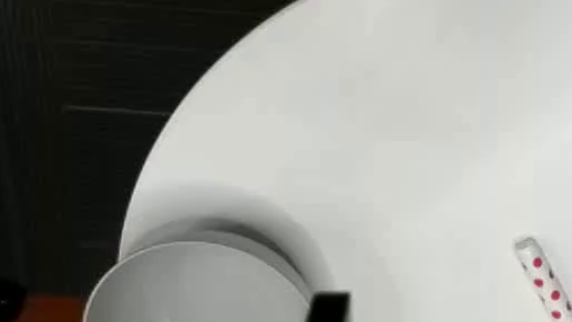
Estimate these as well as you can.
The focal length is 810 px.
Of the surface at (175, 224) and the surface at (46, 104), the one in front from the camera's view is the surface at (175, 224).
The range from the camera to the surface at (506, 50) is 0.544 m.
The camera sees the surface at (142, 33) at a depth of 1.338 m.
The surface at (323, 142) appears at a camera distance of 0.586 m.
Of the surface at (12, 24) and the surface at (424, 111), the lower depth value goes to the surface at (424, 111).
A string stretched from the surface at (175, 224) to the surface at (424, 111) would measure 0.201 m.
